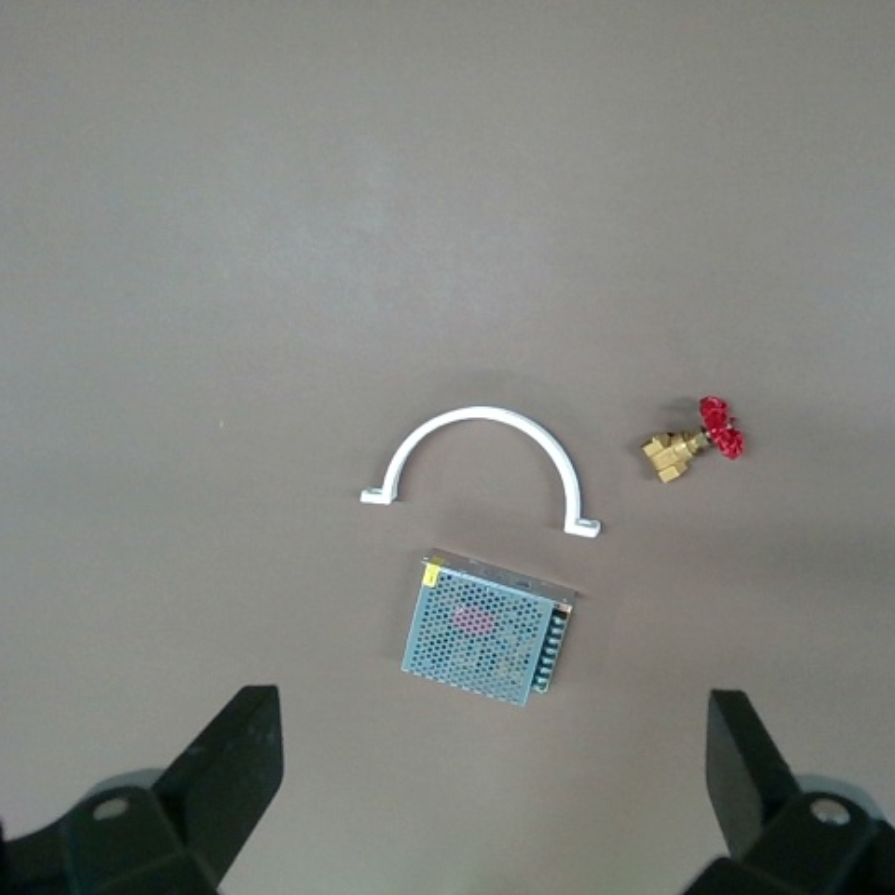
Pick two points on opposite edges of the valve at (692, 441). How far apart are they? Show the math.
Actual size ≈ 6.9 cm
Edges: (652, 460), (733, 422)
Size in pixels = √((733 − 652)² + (460 − 422)²) = 89 px
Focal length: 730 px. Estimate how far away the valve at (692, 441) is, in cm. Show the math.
Distance from the camera = focal length × actual size ÷ size in pixels = 730 × 6.9 ÷ 89 = 56.6 cm
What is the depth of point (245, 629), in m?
0.657
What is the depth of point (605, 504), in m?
0.605
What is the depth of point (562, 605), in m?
0.594
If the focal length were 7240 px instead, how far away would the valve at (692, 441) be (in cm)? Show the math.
Distance from the camera = focal length × actual size ÷ size in pixels = 7240 × 6.9 ÷ 89 = 561.3 cm
